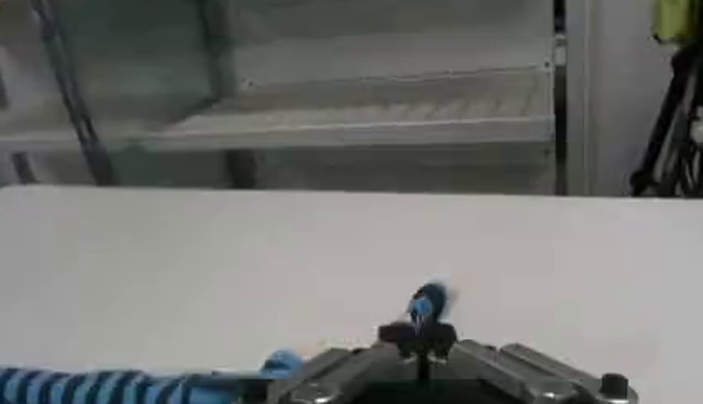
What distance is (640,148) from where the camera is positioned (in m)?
1.242

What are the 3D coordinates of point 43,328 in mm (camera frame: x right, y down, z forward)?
(-226, 94, 423)

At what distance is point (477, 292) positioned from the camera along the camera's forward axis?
35.9 centimetres

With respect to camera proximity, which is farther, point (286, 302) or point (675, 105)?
point (675, 105)

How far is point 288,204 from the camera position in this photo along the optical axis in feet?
1.859

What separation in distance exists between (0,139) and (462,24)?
121.5 centimetres

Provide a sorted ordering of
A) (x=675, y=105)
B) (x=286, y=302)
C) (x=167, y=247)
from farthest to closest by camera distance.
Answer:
(x=675, y=105)
(x=167, y=247)
(x=286, y=302)

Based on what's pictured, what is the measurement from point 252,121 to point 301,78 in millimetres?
298

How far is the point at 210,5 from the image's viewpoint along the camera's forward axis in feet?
4.835

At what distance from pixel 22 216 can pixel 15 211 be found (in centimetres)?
3.6

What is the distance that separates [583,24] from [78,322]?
3.656 ft

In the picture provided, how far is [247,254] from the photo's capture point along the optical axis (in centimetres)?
47.9

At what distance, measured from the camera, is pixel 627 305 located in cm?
31.5

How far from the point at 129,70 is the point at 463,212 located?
103.6 centimetres

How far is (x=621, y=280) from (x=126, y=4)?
1235 millimetres

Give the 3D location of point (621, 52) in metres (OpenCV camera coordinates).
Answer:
(0.607, -0.337, 1.186)

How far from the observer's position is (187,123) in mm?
1324

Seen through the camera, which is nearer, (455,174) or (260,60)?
(455,174)

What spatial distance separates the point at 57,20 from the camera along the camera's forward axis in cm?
111.7

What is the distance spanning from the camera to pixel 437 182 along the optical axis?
53.87 inches

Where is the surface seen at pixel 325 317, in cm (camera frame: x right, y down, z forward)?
(-1.7, 7.7, 36.6)

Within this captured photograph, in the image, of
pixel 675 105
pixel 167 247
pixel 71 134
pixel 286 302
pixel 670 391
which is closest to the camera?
pixel 670 391

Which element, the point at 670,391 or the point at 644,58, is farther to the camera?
the point at 644,58
